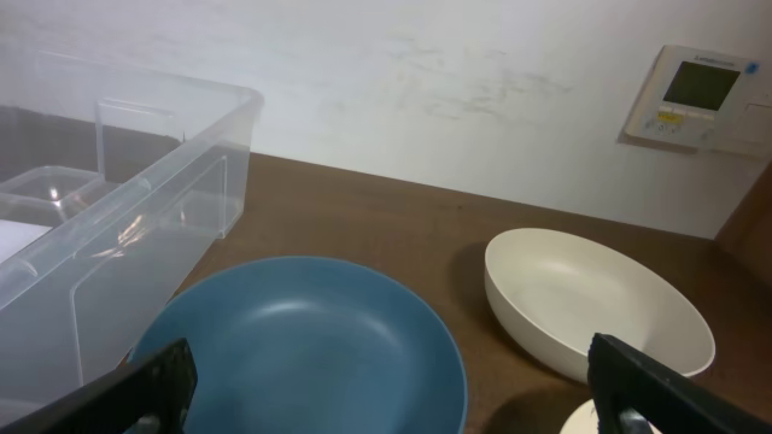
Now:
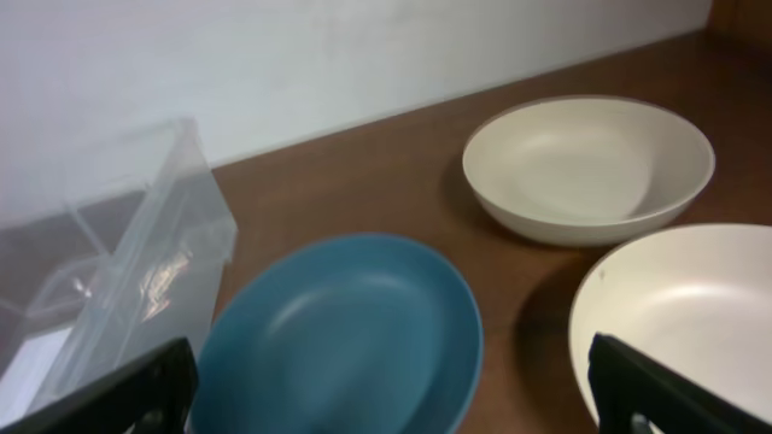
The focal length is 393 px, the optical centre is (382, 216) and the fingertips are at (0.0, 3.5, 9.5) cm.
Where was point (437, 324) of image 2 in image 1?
[412, 390]
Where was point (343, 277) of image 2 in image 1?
[333, 302]
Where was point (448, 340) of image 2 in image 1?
[419, 411]
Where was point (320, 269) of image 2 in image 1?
[315, 283]
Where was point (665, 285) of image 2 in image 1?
out of view
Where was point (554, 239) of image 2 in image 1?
[549, 357]
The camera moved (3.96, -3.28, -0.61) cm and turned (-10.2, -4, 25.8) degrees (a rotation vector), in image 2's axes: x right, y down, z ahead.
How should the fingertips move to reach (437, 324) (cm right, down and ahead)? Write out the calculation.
Same point in image 1: (412, 390)
Lens distortion: small
With the camera's turn undone = (412, 390) rotated by (10.2, 4, -25.8) degrees = (491, 281)
Parallax in x = 491 - 437 = 54 px
Pixels from centre = 491 - 382 = 109 px
Depth = (focal length × move right - pixels from centre × move ahead) / parallax = (393 × 3.96 - 109 × (-0.61)) / 54 = (1556.28 - (-66.49)) / 54 = 1622.77 / 54 = 30.1 cm
Right of the camera = (x - centre x) × depth / focal length = (437 - 382) × 30.1 / 393 = 4.2 cm
Down from the camera = (y - centre y) × depth / focal length = (324 - 216) × 30.1 / 393 = 8.3 cm
Offset = (right, down, depth) - fingertips = (4.2, 8.3, 30.1) - (0.0, 3.5, 9.5) = (4.2, 4.8, 20.6) cm
If I closed now, would that point be between the fingertips? no
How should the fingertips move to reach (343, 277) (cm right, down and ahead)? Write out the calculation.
Same point in image 1: (333, 302)
Lens distortion: small
With the camera's turn undone = (333, 302) rotated by (10.2, 4, -25.8) degrees = (386, 239)
Parallax in x = 386 - 343 = 43 px
Pixels from centre = 386 - 382 = 4 px
Depth = (focal length × move right - pixels from centre × move ahead) / parallax = (393 × 3.96 - 4 × (-0.61)) / 43 = (1556.28 - (-2.44)) / 43 = 1558.72 / 43 = 36.2 cm
Right of the camera = (x - centre x) × depth / focal length = (343 - 382) × 36.2 / 393 = -3.6 cm
Down from the camera = (y - centre y) × depth / focal length = (277 - 216) × 36.2 / 393 = 5.6 cm
Offset = (right, down, depth) - fingertips = (-3.6, 5.6, 36.2) - (0.0, 3.5, 9.5) = (-3.6, 2.1, 26.7) cm
If I closed now, would that point be between the fingertips? no
